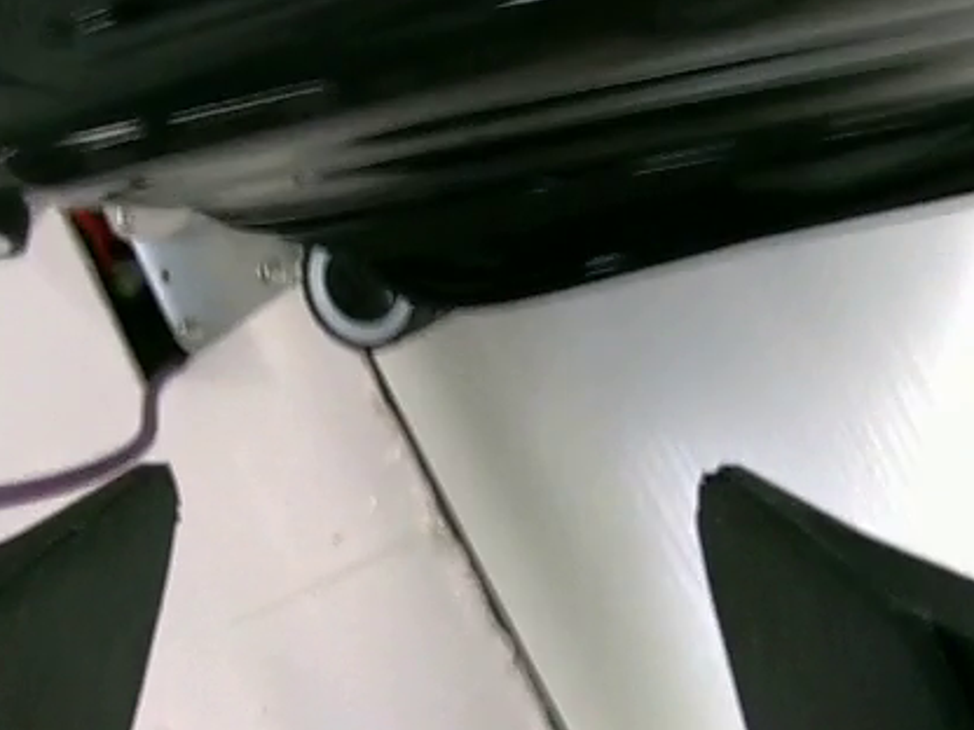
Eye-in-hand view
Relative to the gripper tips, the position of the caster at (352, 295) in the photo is higher.
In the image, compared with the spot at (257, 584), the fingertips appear higher.
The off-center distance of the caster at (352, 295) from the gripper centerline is 35 millimetres left.
